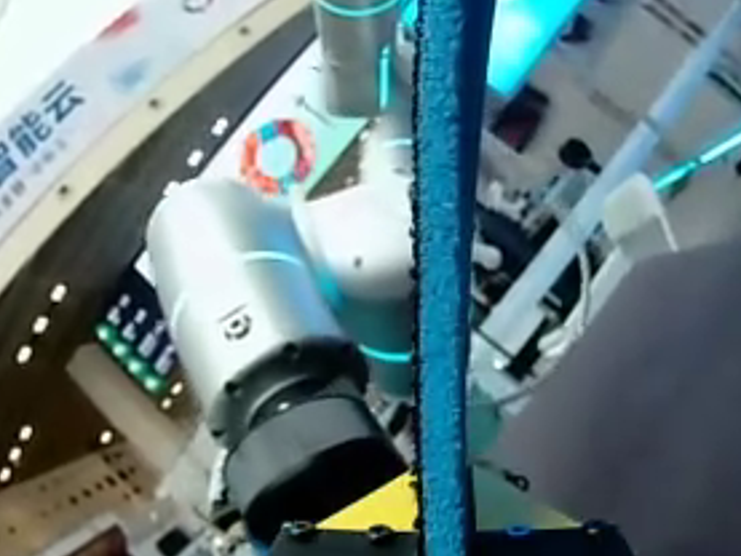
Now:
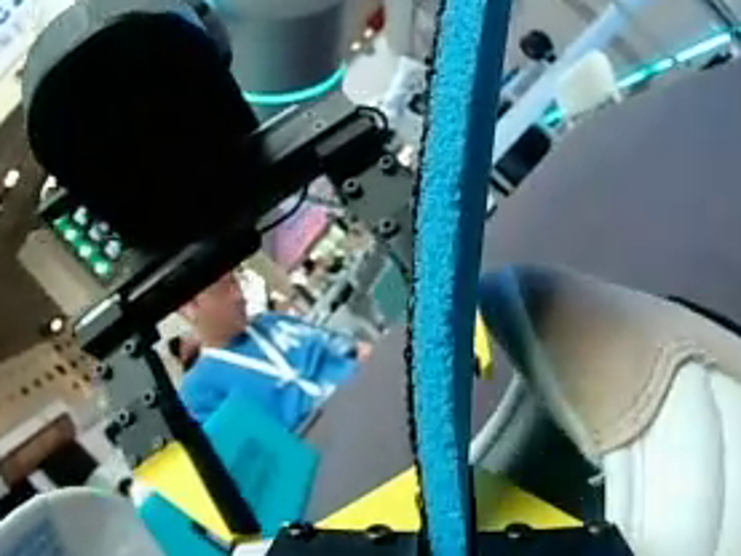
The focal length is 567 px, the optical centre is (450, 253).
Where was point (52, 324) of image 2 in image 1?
[101, 437]
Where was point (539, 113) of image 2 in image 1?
[588, 233]
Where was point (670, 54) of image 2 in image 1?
[707, 149]
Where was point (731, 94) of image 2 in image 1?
out of view
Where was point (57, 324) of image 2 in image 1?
[107, 437]
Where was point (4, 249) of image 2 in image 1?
[52, 361]
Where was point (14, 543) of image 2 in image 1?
moved
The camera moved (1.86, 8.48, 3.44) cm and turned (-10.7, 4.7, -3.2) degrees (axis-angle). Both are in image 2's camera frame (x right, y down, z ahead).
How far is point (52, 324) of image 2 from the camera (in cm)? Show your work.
Match in image 1: (101, 437)
Lens distortion: too large to triangulate
Estimated depth ≈ 625.0 cm
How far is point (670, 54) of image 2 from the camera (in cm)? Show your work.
Match in image 1: (707, 149)
Lens distortion: too large to triangulate
Estimated depth ≈ 373.1 cm
